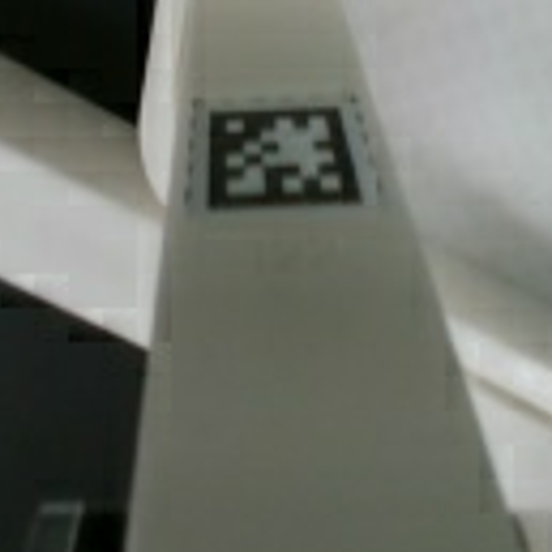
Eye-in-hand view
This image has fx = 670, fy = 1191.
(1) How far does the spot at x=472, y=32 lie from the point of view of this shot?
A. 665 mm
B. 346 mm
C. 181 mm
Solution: C.
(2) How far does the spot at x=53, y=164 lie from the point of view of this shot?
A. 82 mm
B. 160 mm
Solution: B.
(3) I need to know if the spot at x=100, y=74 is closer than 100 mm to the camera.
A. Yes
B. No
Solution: B.
